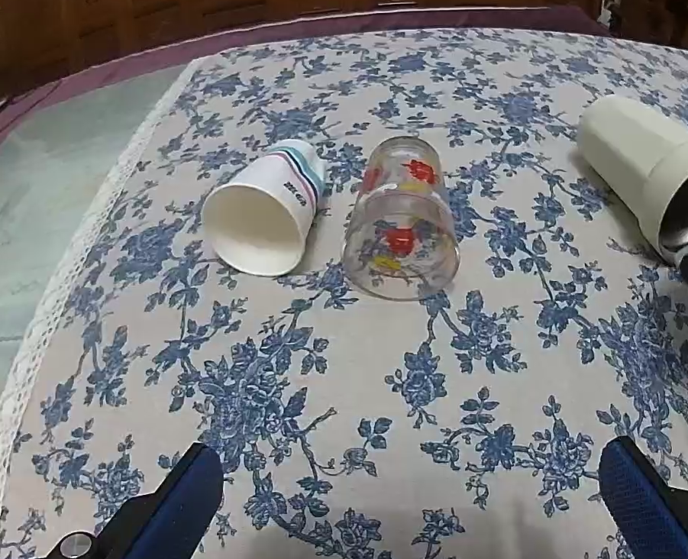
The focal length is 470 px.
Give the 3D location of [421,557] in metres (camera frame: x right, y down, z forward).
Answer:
(0.031, 0.122, 0.179)

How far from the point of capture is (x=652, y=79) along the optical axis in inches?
19.52

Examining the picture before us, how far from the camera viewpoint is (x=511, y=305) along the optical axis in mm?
269

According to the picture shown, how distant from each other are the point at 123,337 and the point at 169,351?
43 millimetres

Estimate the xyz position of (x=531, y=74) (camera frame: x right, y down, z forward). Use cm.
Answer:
(21.9, -25.5, 50.2)

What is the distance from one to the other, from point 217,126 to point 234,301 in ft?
0.863

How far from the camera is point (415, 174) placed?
27.2 centimetres

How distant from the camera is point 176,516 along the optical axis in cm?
9.0

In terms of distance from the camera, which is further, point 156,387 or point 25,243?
point 25,243

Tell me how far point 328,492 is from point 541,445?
10.6 centimetres

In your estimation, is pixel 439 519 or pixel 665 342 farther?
pixel 665 342

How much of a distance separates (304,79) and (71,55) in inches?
48.59

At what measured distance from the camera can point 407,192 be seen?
0.842 ft

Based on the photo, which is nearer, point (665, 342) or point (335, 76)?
point (665, 342)

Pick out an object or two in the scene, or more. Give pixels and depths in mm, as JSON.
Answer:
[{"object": "paper cup", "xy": [269, 214], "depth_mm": 282}]

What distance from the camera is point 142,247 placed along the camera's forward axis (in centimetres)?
35.3

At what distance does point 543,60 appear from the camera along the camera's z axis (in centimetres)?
53.4

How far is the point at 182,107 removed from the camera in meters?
0.535
